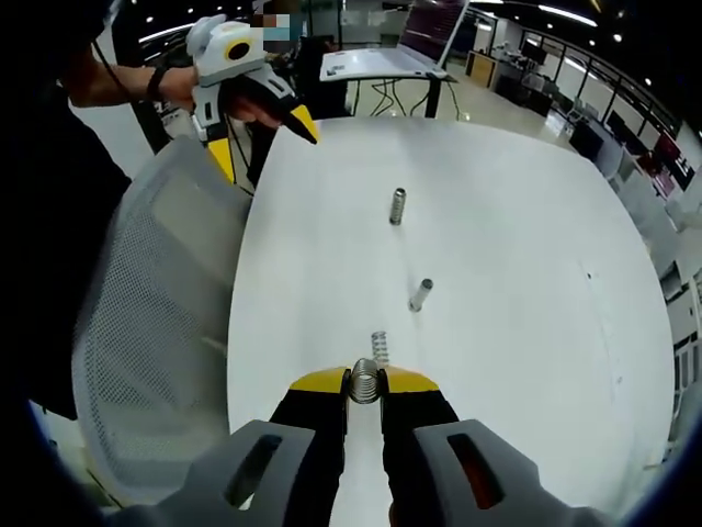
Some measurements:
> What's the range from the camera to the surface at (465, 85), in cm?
The surface at (465, 85) is at a depth of 299.6 cm.
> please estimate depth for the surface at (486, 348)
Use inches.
Along the camera's viewing axis, the surface at (486, 348) is 8.9 in out.
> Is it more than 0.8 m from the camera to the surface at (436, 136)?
No.
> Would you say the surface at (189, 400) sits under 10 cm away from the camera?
No.
